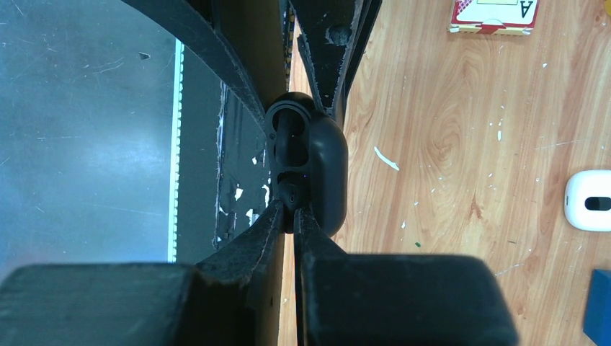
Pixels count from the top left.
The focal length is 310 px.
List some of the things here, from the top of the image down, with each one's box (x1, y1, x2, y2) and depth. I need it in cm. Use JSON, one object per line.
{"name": "playing card box", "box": [448, 0, 539, 35], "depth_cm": 25.8}
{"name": "white earbud case", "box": [564, 170, 611, 231], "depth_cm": 26.1}

